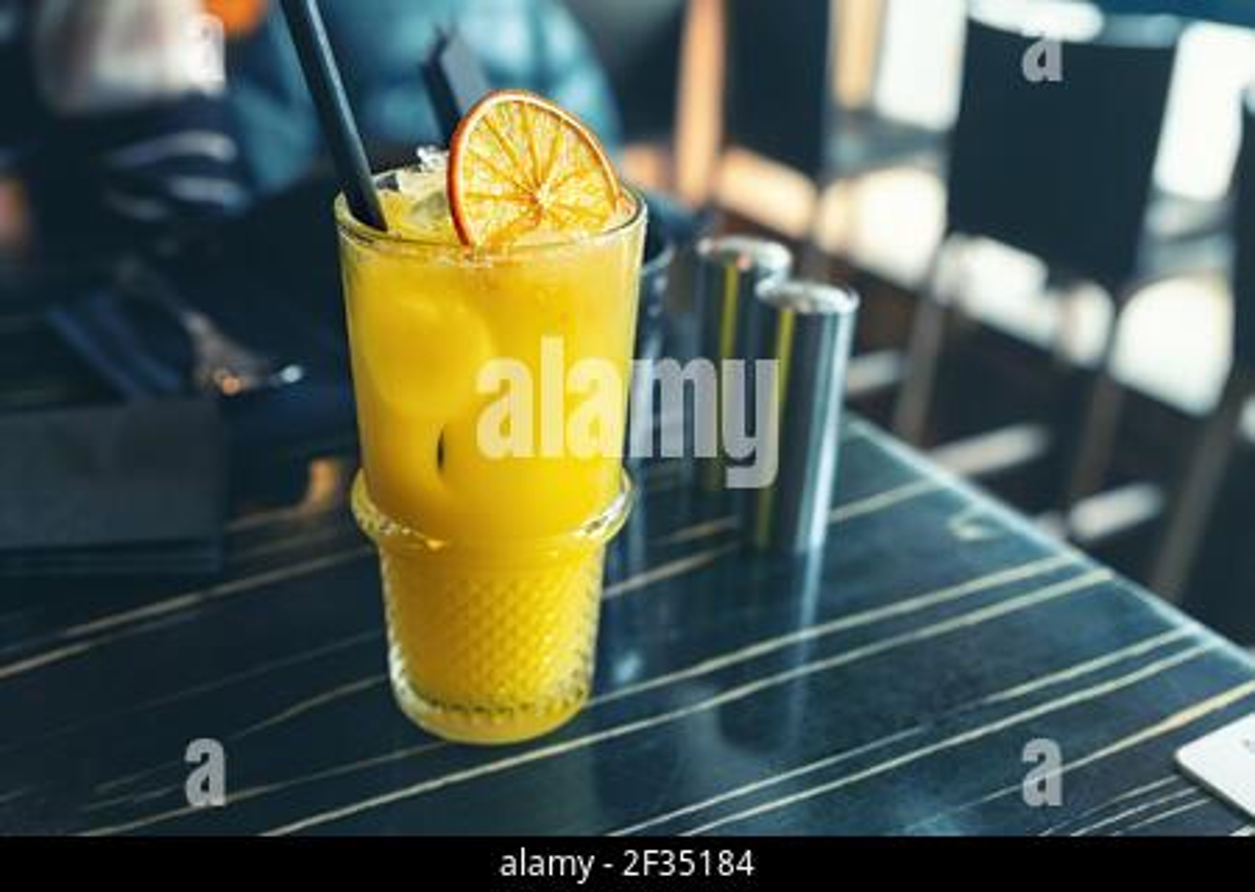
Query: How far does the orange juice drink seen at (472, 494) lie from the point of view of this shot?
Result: 53.4 cm
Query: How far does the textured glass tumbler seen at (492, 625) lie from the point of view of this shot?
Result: 55.0 cm
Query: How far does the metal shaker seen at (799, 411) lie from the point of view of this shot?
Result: 62.5 cm
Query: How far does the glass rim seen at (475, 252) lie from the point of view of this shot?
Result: 50.3 cm
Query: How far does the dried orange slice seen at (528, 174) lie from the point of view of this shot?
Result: 52.0 cm
